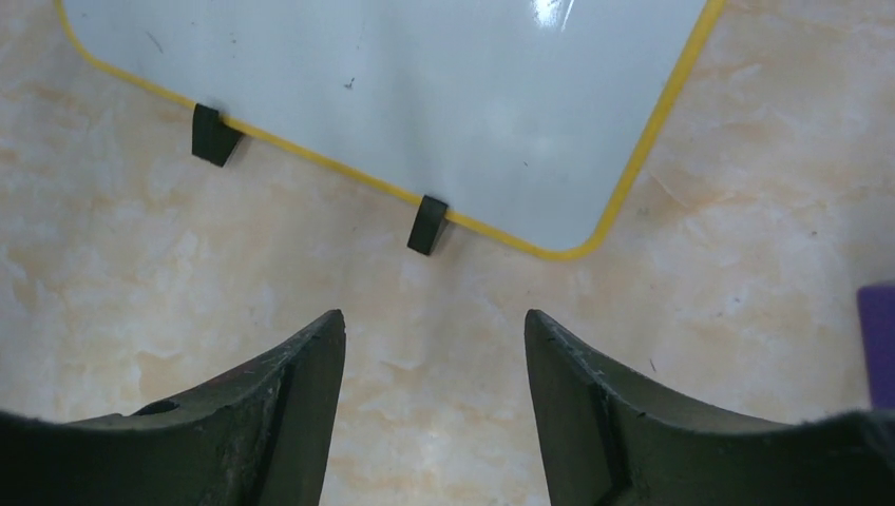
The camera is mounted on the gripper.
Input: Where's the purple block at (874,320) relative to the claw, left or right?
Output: right
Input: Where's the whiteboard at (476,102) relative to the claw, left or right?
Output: right
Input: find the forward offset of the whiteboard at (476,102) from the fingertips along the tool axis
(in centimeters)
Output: 9.7
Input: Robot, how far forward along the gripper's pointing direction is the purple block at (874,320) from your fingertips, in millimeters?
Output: 37
